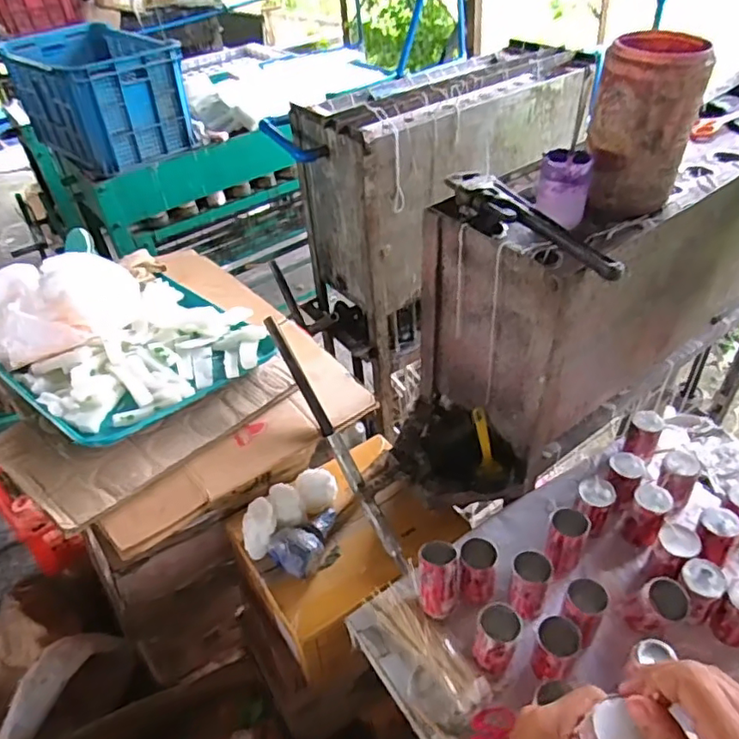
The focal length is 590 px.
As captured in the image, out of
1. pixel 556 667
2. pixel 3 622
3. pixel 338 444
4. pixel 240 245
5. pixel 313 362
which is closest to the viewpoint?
pixel 556 667

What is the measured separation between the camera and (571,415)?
932 millimetres

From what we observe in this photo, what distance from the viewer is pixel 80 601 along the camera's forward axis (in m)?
1.43

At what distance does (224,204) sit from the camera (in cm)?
186.8

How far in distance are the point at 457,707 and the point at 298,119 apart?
1.22 meters

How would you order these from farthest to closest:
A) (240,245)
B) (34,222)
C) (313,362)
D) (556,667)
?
(34,222) → (240,245) → (313,362) → (556,667)

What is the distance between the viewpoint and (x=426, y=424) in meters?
1.05

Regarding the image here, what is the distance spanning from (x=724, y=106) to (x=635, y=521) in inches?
30.65

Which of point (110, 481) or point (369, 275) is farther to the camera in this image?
point (369, 275)

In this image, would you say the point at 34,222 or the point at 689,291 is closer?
the point at 689,291

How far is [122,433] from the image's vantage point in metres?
0.77

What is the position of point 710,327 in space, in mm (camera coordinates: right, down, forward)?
(655, -80, 1128)

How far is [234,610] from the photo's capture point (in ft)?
4.12

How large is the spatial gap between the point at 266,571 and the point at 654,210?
0.80 meters

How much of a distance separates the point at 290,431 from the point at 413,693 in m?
0.40

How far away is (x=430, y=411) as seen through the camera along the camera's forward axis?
1.05 meters

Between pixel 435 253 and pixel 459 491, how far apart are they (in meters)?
0.37

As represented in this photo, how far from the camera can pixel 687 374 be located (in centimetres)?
155.2

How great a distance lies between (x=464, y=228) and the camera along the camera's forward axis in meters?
0.80

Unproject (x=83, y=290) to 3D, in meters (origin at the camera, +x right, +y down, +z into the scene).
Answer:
(-0.441, -0.121, 0.904)

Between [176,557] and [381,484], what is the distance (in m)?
0.38

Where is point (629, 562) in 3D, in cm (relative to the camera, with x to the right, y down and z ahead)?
(39.3, 29.2, 88.7)

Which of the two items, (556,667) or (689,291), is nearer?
(556,667)
